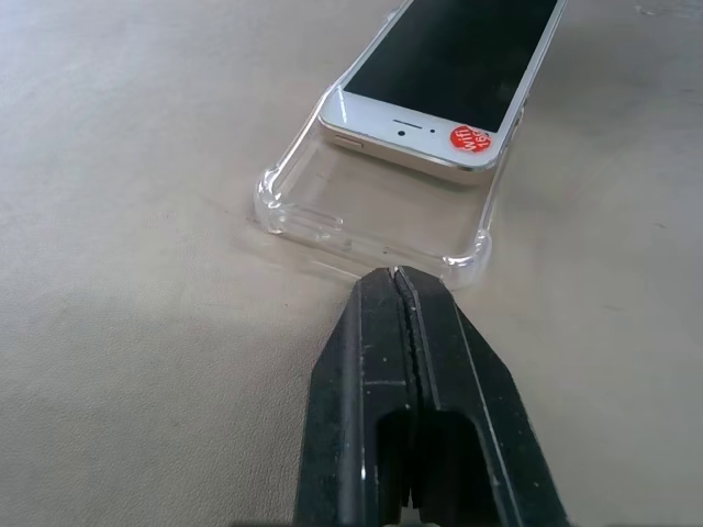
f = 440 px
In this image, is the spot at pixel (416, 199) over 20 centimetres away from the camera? No
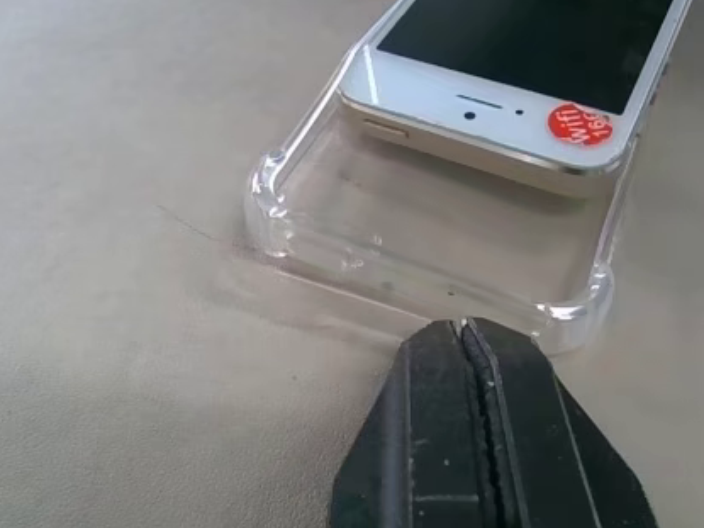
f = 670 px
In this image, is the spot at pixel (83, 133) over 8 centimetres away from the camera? Yes
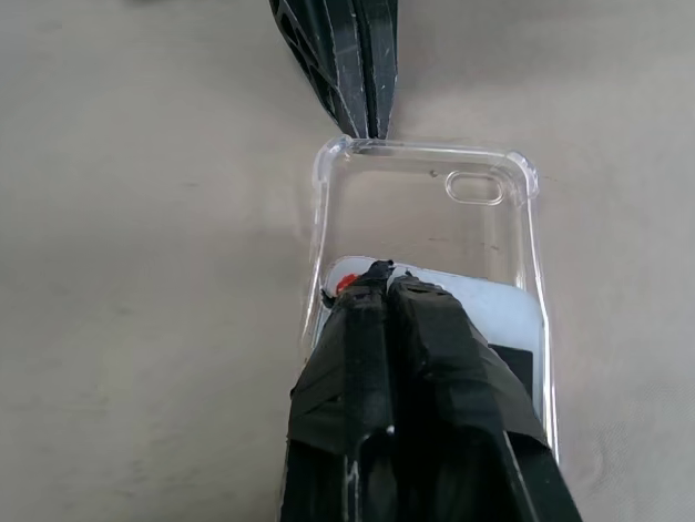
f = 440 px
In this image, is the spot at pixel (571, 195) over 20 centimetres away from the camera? No
